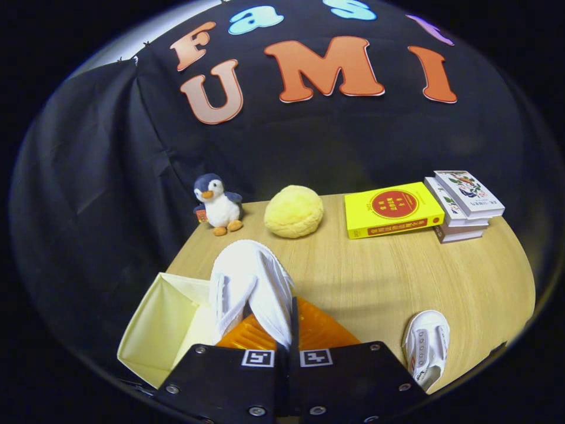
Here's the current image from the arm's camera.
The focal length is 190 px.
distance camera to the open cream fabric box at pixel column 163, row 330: 10in
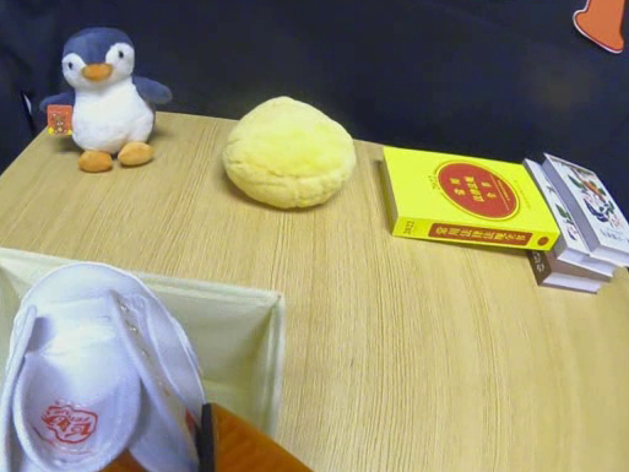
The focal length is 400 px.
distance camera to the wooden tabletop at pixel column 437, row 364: 16in
